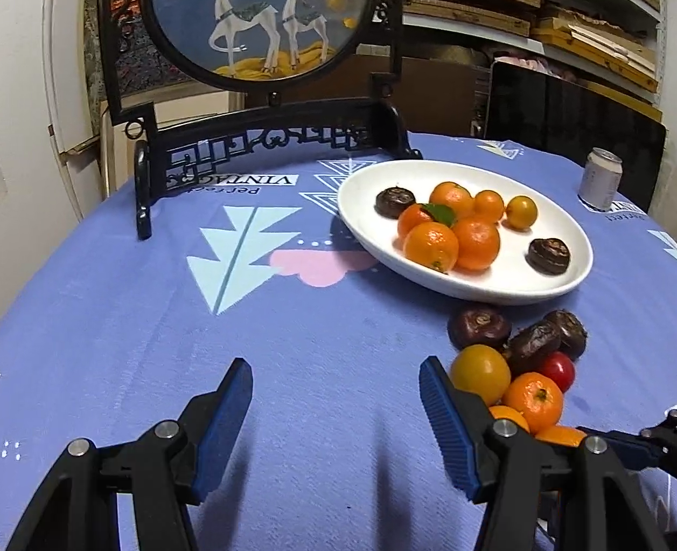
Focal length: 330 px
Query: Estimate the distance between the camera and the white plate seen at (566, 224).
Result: 29.4 cm
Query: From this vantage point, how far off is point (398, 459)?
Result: 15.0 cm
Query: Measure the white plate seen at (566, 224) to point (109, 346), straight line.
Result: 44.0 cm
